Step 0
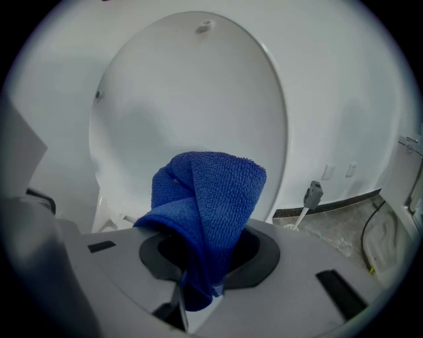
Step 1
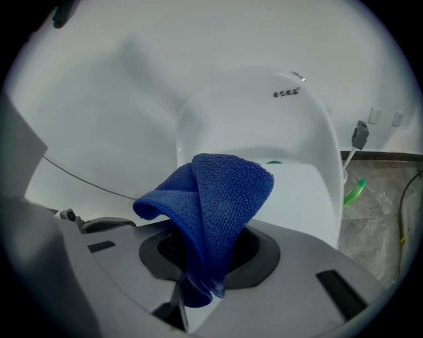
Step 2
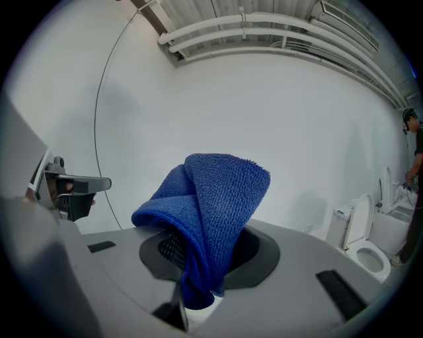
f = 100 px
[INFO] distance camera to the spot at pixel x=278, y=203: 82 cm
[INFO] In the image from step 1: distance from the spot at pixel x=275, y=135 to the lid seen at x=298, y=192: 13 cm
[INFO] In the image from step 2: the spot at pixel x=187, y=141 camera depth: 101 cm
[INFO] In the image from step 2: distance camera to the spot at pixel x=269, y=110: 81 cm
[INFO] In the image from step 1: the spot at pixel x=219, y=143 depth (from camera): 27 cm
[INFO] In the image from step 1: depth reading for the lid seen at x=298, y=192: 14 cm
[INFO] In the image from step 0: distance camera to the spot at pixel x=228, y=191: 7 cm
